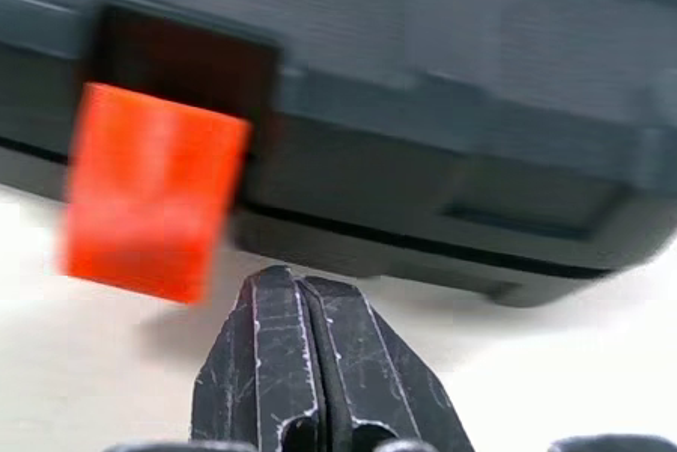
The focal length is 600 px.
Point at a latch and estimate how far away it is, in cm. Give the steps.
Location: (155, 193)
Opposite edges: (124, 288), (169, 102)
Size in the image = √((169 - 124)² + (288 - 102)²) = 191 px
Physical size ≈ 3.2 cm
Distance = focal length · physical size / size in the image = 600 · 3.2 / 191 = 10.1 cm
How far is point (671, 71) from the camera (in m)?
0.106
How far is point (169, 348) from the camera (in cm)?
13.4
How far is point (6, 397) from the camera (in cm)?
12.7
